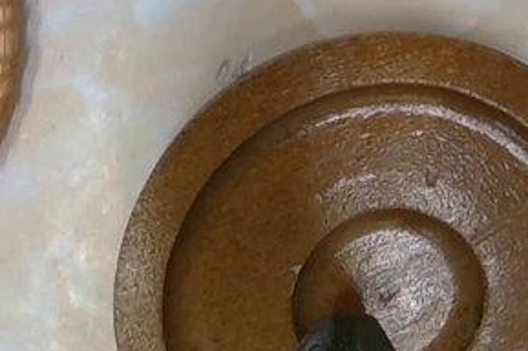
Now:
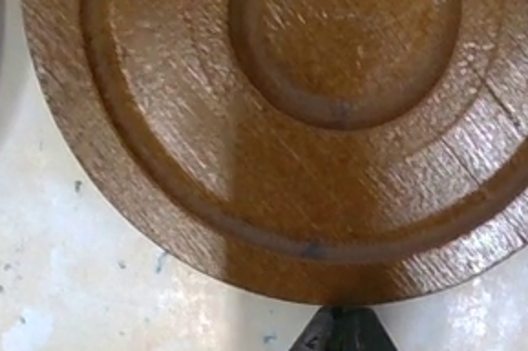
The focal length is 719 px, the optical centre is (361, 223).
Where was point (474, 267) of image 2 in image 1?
out of view
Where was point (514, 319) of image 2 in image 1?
out of view
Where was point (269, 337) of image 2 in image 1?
out of view
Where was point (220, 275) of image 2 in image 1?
out of view
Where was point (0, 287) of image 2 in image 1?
out of view
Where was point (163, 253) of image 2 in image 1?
out of view
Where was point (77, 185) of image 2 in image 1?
out of view
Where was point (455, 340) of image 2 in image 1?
out of view
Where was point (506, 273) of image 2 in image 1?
out of view
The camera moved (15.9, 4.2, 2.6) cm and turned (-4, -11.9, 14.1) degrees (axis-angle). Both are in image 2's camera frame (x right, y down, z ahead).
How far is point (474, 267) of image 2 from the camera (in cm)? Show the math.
In image 1: out of view, so can't triangulate
Depth by eye ~ 13.7 cm
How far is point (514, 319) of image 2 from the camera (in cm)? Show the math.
In image 1: out of view, so can't triangulate
Depth by eye ~ 15.3 cm
